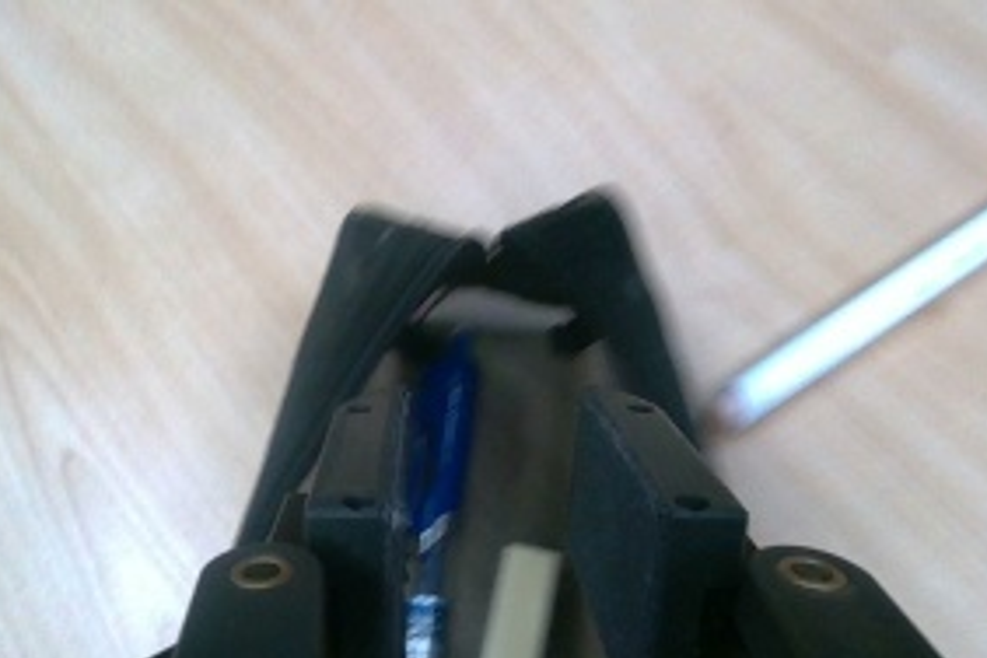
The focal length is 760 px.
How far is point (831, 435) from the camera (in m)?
0.203
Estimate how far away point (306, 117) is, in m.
0.252
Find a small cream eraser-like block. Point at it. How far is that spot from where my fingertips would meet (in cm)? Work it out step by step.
Where the fingertips would meet: at (475, 463), depth ≈ 11.2 cm
Small cream eraser-like block: at (516, 614), depth ≈ 18.1 cm
Ahead = object depth - fingertip depth = 18.1 - 11.2 = 6.9 cm
Right of the fingertips ≈ 1.5 cm
Down from the fingertips ≈ 4.0 cm
Distance = sqrt(ahead^2 + right^2 + down^2) = sqrt(6.9^2 + 1.5^2 + 4.0^2) = 8.1 cm
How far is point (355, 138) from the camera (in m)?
0.248
